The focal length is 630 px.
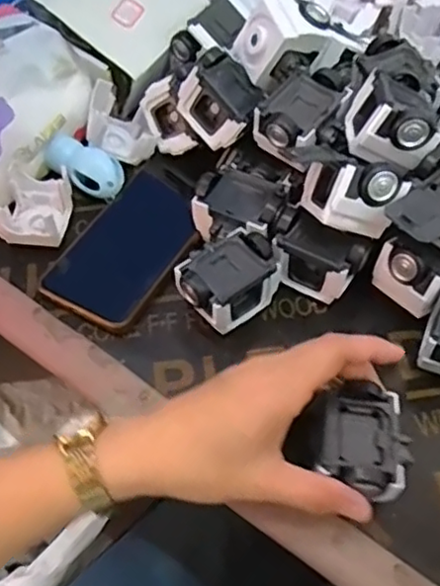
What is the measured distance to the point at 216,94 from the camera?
462 millimetres

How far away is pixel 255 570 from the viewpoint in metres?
0.516

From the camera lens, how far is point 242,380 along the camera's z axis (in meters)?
0.329

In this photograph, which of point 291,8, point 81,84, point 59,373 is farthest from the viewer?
point 81,84

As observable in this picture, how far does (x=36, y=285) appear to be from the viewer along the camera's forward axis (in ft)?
1.465

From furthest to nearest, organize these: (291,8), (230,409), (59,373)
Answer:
(291,8)
(59,373)
(230,409)

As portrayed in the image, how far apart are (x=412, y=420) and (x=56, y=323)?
0.239m

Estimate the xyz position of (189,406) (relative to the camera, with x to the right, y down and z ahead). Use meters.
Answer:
(-0.016, 0.060, 0.324)

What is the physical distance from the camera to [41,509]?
1.032 ft

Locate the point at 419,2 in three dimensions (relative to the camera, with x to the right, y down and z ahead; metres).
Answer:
(0.176, -0.256, 0.595)

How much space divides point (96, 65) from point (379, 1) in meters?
0.256

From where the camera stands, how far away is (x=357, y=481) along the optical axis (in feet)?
1.047

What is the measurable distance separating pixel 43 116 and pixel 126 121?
0.277 ft

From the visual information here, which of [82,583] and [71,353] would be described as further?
[82,583]

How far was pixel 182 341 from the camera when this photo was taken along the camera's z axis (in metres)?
0.422

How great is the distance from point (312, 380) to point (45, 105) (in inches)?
12.23

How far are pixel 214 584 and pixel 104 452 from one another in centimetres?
25.2

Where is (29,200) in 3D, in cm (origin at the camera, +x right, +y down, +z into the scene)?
(-14.7, -7.0, 48.4)

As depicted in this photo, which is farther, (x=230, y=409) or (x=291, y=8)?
(x=291, y=8)

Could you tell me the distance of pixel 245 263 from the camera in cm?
41.3

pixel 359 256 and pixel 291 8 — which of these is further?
pixel 291 8

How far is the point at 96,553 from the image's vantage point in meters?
0.545

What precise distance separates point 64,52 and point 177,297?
0.216m
